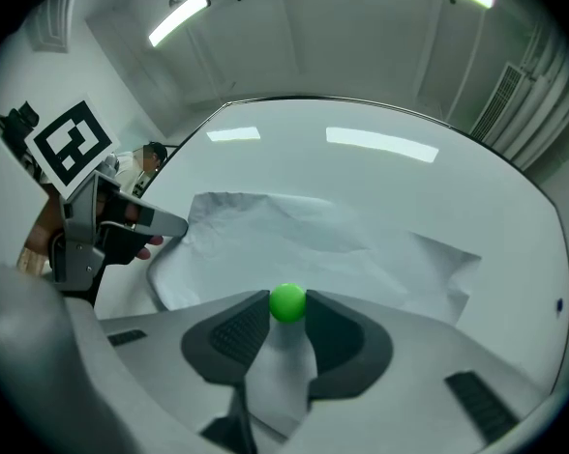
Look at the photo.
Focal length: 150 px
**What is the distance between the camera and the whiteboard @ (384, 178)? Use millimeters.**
153 mm.

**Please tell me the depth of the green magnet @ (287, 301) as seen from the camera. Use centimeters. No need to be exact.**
11 cm.

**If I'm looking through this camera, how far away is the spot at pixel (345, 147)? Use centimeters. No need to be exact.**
19 cm.

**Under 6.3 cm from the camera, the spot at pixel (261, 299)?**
No.

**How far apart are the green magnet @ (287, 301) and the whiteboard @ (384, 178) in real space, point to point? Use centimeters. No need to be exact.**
18 cm.

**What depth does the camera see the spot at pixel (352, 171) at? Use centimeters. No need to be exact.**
17 cm.

